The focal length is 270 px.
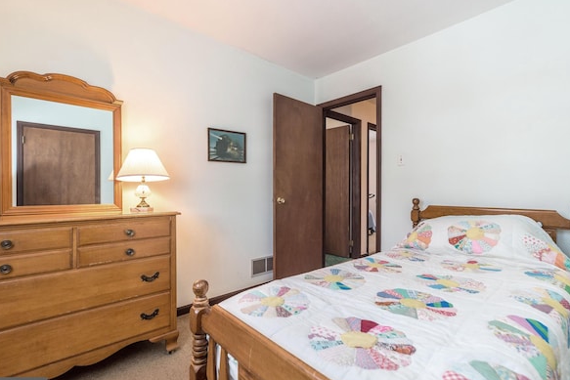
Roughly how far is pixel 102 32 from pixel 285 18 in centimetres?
136

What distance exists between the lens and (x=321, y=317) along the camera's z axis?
932 mm

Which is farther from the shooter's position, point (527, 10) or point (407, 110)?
point (407, 110)

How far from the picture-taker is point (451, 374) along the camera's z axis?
24.7 inches

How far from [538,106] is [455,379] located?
2.18 m

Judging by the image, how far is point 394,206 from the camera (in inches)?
106

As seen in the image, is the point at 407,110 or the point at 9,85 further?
the point at 407,110

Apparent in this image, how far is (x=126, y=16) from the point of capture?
2142 mm

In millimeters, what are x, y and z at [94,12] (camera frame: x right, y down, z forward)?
(-1358, -1271, 2002)

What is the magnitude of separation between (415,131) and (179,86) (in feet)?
7.13

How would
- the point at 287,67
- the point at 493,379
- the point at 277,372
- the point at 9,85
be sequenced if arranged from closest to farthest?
1. the point at 493,379
2. the point at 277,372
3. the point at 9,85
4. the point at 287,67

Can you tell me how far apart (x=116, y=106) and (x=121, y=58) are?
1.29 feet

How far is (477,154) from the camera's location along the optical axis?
7.17 ft

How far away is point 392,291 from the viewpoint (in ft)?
3.86

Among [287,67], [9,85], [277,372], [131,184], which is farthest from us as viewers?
[287,67]

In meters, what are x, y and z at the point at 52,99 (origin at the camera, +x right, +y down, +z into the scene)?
(-1.51, -0.59, 1.83)

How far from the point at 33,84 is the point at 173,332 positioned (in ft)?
6.00

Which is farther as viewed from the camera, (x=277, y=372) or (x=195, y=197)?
(x=195, y=197)

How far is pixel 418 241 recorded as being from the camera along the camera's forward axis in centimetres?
199

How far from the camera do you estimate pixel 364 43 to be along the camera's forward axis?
2588 mm

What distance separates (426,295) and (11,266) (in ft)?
6.34

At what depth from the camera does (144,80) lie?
7.31 feet

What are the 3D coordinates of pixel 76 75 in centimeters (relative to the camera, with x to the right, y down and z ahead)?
(-143, -79, 194)
